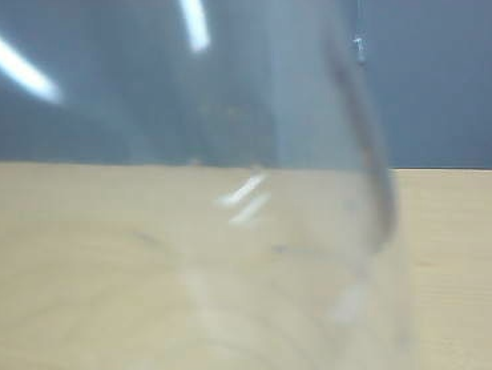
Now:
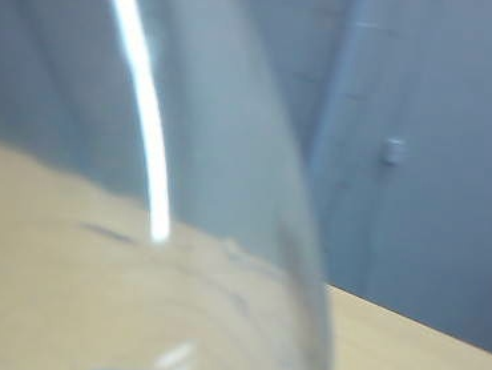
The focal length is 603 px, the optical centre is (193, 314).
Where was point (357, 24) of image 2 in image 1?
out of view
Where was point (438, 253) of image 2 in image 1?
[433, 136]
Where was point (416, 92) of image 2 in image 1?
out of view
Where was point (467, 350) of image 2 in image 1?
[455, 177]
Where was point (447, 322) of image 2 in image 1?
hidden
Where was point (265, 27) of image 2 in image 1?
out of view
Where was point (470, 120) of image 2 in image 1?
out of view
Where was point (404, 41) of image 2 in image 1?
out of view
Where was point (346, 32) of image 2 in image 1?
out of view
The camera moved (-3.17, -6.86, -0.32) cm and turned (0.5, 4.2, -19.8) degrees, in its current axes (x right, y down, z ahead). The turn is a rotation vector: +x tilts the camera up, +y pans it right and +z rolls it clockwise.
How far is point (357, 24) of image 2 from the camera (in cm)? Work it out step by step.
In image 1: out of view, so can't triangulate
Depth by eye: about 156.8 cm
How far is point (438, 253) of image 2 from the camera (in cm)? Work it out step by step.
In image 1: (433, 136)
Lens distortion: small
Without the rotation = (433, 136) rotated by (-0.5, -4.2, 19.8) degrees = (427, 228)
Shift in y = 228 - 253 = -25 px
Pixels from centre = 228 - 314 = -86 px
Depth = (focal length * move down - pixels from centre * move ahead) / shift = (603 * (-6.86) - (-86) * (-0.32)) / (-25) = (-4136.58 - 27.52) / (-25) = -4164.1 / (-25) = 166.6 cm
